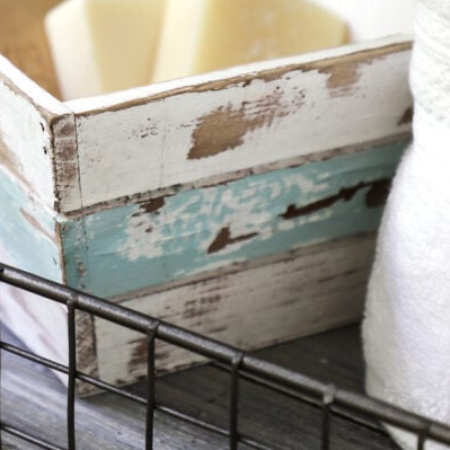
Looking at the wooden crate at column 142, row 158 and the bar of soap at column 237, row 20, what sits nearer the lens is the wooden crate.
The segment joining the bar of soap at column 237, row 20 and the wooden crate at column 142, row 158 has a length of 13 centimeters.
